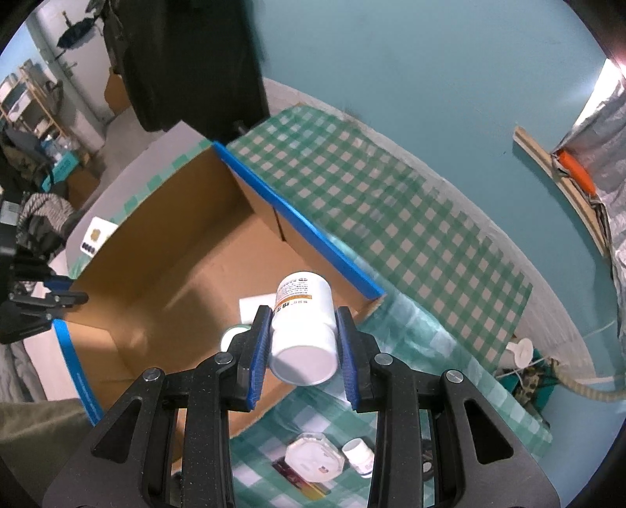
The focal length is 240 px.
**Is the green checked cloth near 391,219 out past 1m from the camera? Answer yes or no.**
no

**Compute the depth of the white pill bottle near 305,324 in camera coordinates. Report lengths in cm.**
The camera sees the white pill bottle near 305,324 at a depth of 9cm.

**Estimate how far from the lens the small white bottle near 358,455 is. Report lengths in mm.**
In camera coordinates, the small white bottle near 358,455 has a depth of 182mm.

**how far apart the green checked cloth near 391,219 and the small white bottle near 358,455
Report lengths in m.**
As the crow flies, the green checked cloth near 391,219 to the small white bottle near 358,455 is 0.60m.

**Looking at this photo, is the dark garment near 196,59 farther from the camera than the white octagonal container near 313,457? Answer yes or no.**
yes

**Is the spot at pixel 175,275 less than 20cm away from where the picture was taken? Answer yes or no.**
no

